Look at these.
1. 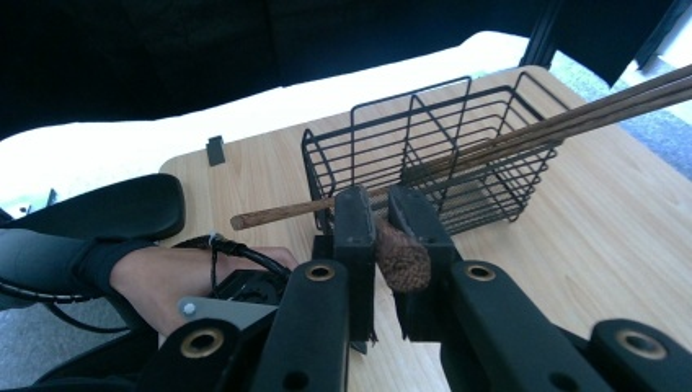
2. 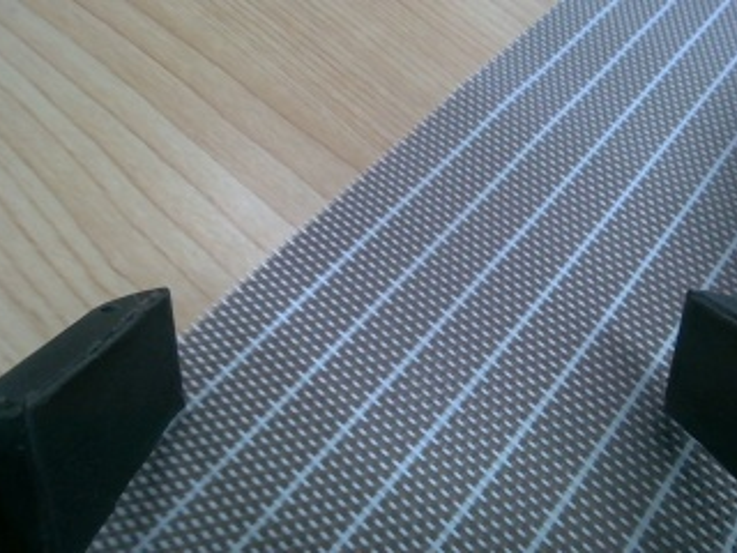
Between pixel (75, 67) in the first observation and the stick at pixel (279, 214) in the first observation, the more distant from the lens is pixel (75, 67) in the first observation.
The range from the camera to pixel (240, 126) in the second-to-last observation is 137.3cm.
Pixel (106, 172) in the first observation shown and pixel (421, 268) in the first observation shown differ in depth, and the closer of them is pixel (421, 268) in the first observation shown.
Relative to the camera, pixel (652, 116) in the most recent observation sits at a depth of 13.0cm.
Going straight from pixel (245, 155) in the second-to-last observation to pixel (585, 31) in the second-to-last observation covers 134.9cm.
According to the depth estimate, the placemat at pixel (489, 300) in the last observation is 10.7cm from the camera.
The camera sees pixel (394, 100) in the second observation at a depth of 13.4cm.
